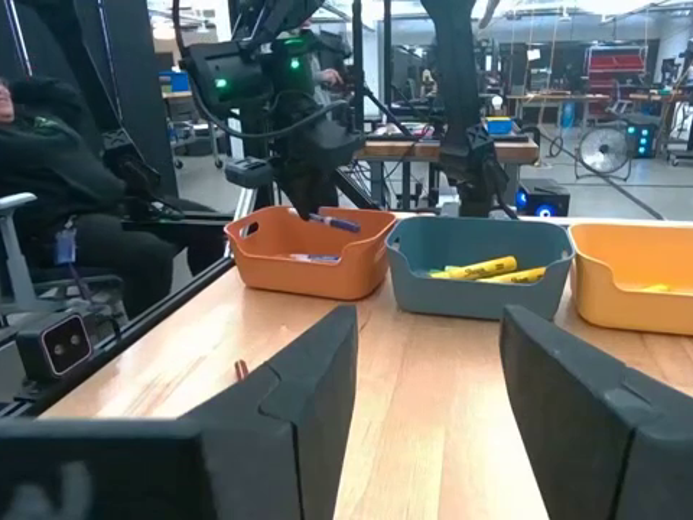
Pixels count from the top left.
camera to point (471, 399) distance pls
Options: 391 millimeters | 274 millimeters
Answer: 391 millimeters
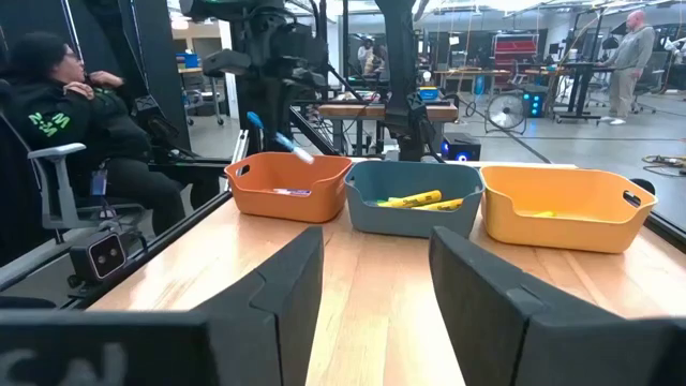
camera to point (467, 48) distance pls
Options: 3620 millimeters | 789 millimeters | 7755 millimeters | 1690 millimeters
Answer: 3620 millimeters
